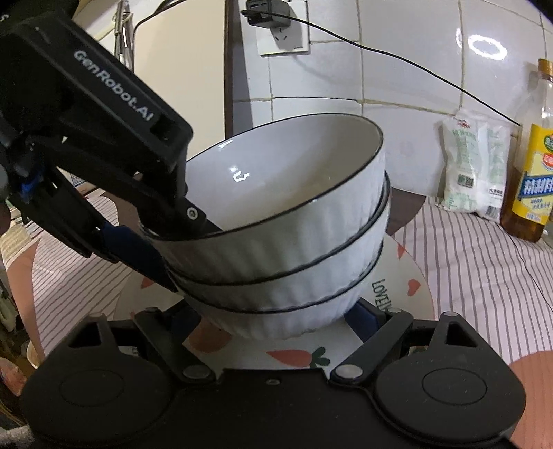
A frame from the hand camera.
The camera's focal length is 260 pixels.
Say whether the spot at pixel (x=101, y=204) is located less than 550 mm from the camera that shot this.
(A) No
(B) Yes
(B) Yes

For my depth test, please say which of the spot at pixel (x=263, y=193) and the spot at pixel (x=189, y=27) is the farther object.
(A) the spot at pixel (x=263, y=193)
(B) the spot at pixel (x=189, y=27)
(B) the spot at pixel (x=189, y=27)

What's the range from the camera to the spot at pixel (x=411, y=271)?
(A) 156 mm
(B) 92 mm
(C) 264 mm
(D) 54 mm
(A) 156 mm

